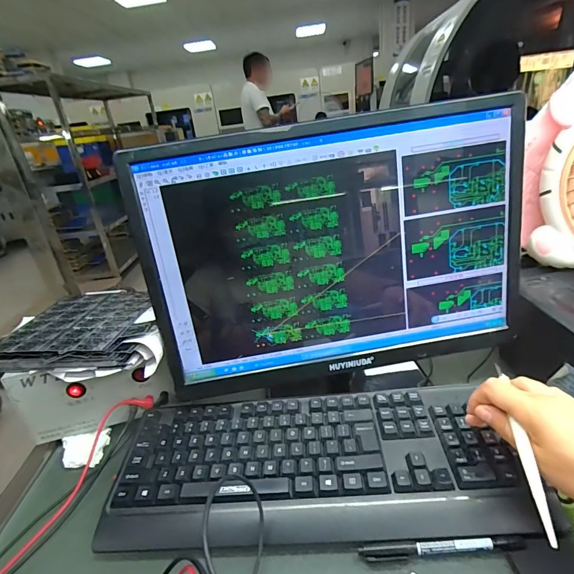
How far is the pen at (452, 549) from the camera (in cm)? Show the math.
Opposite edges: (359, 554), (524, 541)
Actual size across the line of sight ≈ 14.7 cm
Size in the image = √((524 − 359)² + (554 − 541)²) = 166 px
Focal length ≈ 360 px
Distance = focal length × actual size / size in the image = 360 × 14.7 / 166 = 31.9 cm
